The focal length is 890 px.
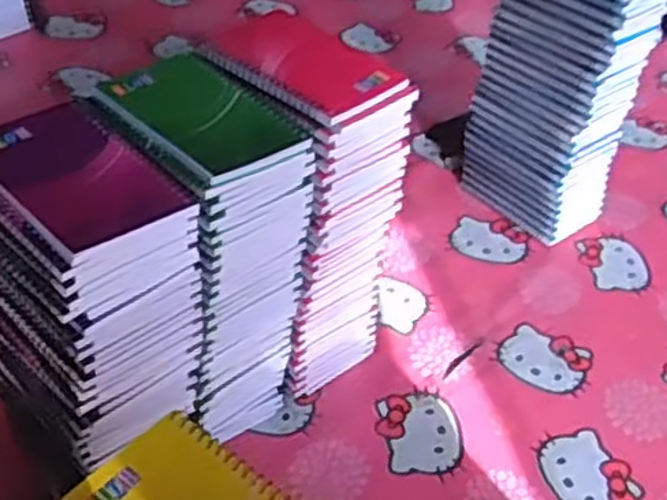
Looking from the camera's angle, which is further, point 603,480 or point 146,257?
point 603,480

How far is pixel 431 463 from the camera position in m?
0.728

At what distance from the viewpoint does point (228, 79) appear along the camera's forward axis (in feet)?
1.988

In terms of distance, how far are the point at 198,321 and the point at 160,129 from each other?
0.416ft

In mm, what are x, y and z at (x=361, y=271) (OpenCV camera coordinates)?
(23, 17, 731)

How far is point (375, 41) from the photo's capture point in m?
1.270

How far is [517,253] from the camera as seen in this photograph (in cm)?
94.5

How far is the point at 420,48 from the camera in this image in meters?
1.269

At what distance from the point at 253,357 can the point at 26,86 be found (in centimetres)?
63.0

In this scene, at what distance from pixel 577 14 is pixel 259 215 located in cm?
42.1

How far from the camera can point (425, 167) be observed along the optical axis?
1.064 m

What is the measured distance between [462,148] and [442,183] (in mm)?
53

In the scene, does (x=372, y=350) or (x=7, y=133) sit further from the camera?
(x=372, y=350)

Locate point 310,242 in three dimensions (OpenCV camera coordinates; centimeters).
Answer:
(-1.6, -0.5, 64.5)

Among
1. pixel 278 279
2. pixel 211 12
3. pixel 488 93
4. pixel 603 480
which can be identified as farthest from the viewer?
pixel 211 12

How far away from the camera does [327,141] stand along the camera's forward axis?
1.937ft

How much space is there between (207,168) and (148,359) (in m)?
0.129

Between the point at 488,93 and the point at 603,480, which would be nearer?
the point at 603,480

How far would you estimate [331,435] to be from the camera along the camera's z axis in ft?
2.432

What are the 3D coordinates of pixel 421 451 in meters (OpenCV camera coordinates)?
(0.074, 0.168, 0.739)

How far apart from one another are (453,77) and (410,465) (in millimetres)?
659

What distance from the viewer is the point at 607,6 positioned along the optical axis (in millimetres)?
796

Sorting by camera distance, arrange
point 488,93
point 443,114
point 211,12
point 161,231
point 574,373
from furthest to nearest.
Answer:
point 211,12, point 443,114, point 488,93, point 574,373, point 161,231
